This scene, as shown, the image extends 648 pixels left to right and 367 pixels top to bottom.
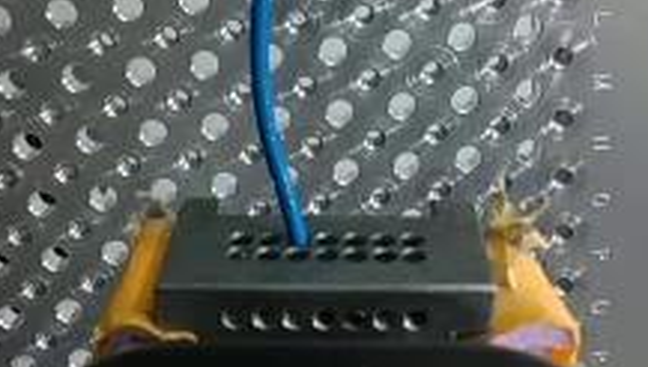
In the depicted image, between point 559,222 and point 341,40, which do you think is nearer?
point 341,40

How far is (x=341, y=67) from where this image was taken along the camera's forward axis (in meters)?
0.280

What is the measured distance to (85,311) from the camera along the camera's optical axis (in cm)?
31.0

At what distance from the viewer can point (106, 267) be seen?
304 millimetres

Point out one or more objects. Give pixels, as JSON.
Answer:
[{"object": "connector", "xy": [321, 258]}, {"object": "cable", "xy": [264, 22]}]

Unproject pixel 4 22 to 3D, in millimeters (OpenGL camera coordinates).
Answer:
(-97, 49, -273)

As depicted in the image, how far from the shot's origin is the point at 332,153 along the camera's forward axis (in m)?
0.290

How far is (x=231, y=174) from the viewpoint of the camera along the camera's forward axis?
29.2 cm

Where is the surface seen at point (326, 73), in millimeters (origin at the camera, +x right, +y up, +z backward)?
(1, 35, -280)

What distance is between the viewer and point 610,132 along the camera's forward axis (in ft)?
0.948

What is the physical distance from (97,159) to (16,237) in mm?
41

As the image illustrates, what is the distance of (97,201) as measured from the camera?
0.296m

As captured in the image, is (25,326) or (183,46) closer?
(183,46)

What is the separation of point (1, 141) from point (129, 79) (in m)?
0.047

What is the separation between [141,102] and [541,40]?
126 mm

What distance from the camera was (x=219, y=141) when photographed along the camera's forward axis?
0.945ft

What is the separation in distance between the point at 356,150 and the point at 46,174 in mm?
101
